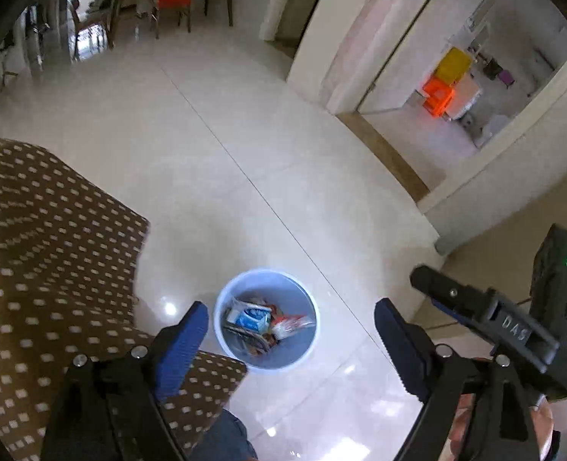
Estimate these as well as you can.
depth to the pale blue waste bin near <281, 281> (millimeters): 711
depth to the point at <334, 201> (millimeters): 1183
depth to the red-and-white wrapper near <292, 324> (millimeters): 727
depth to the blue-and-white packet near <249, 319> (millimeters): 726
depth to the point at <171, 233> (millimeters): 863
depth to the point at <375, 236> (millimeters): 1166
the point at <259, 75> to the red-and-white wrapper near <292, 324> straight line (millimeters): 1839
